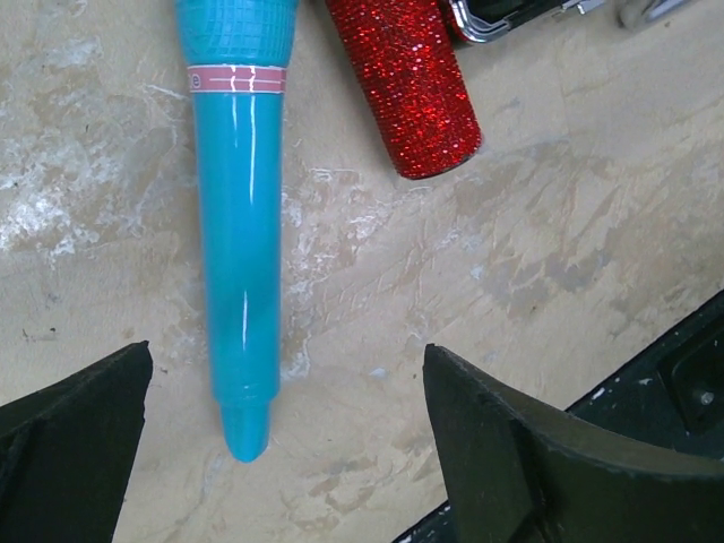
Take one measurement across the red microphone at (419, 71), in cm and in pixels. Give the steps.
Actual span: about 3.8 cm
Endpoints: (364, 94), (454, 57)
Span in pixels = sqrt((454 - 364)^2 + (94 - 57)^2) = 97 px
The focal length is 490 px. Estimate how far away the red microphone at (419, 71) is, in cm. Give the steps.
Depth = focal length * actual span / span in pixels = 490 * 3.8 / 97 = 19.2 cm
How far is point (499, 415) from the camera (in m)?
0.091
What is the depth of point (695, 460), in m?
0.068
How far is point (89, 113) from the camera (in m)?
0.193
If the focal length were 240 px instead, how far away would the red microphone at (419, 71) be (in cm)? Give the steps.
Depth = focal length * actual span / span in pixels = 240 * 3.8 / 97 = 9.4 cm
